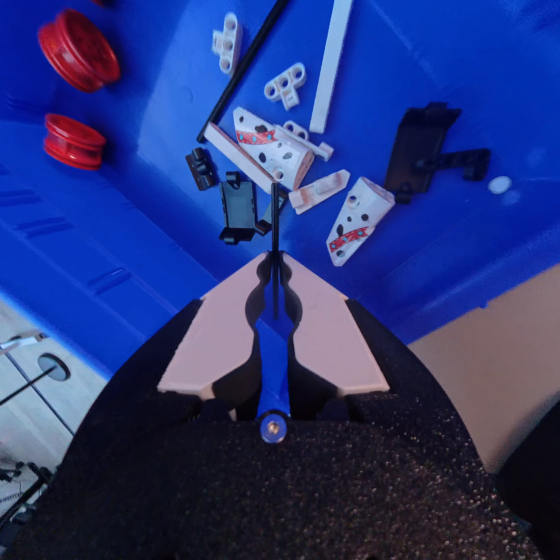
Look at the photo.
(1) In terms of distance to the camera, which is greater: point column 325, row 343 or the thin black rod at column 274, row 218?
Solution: thin black rod at column 274, row 218
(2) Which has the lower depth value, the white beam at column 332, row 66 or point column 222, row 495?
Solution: point column 222, row 495
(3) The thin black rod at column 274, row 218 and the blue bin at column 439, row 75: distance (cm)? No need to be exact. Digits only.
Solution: 10
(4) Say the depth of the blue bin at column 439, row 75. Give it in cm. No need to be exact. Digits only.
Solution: 11
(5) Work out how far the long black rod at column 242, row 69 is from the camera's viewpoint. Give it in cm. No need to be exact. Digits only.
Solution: 13
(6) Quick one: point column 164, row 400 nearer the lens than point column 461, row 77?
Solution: yes
